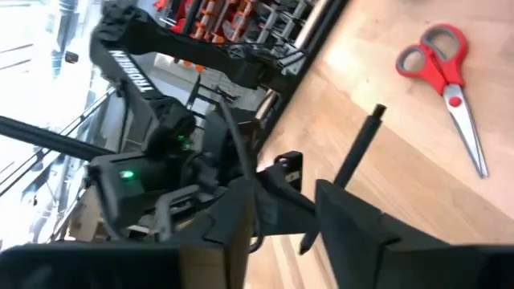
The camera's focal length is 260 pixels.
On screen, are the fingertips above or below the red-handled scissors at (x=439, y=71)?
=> In the image, the fingertips are below the red-handled scissors at (x=439, y=71).
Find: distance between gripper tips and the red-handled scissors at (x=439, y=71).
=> Around 271 millimeters to the red-handled scissors at (x=439, y=71).
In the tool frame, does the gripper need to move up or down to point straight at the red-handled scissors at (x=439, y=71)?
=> Shift up.
